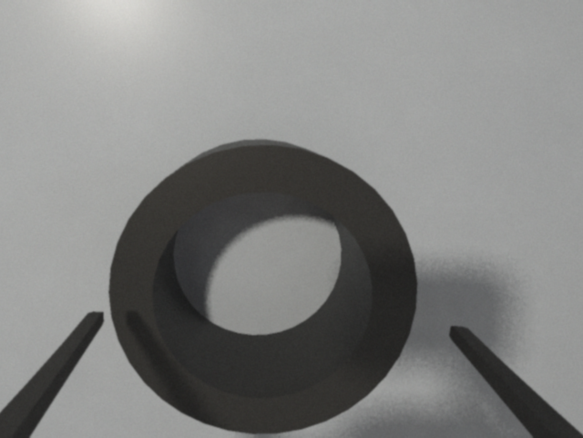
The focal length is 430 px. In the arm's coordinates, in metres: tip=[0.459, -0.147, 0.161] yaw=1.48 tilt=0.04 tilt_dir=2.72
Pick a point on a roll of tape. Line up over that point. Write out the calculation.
Roll of tape: at (289, 359)
Going straight down, the gripper lands at: (263, 257)
Gap right in the image: about 0.011 m
Gap up in the image: about -0.035 m
Image right, in the arm's axes = (cos(yaw), sin(yaw)) = (cos(1.48), sin(1.48)) = (0.091, 0.996)
Image up, in the arm's axes = (-sin(yaw), cos(yaw)) = (-0.996, 0.091)
Move = gap right * image right + gap up * image up = 0.011 * (0.091, 0.996) + (-0.035) * (-0.996, 0.091) = (0.036, 0.008) m
Goal = tip + move = (0.459, -0.147) + (0.036, 0.008) = (0.495, -0.139) m
Distance to move = sqrt(0.036^2 + 0.008^2) = 0.037 m
Lined up before moving (within 0.02 m)? 0.037 >= 0.02, so no
